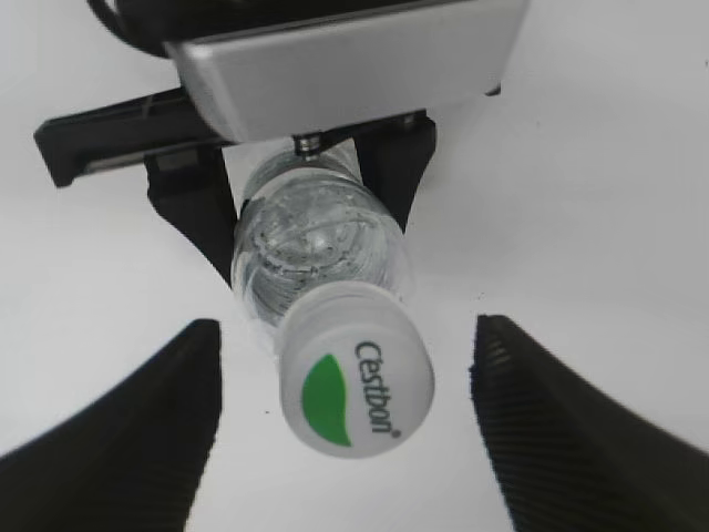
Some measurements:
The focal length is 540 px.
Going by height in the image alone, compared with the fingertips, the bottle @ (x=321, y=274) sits higher.
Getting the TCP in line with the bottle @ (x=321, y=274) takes 0.008 metres left and 0.005 metres up.
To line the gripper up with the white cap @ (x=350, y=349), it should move 0.001 metres left and 0.013 metres up.
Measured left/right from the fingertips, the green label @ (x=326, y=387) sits 0.005 metres left.
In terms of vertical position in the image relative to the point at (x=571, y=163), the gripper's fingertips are further down.
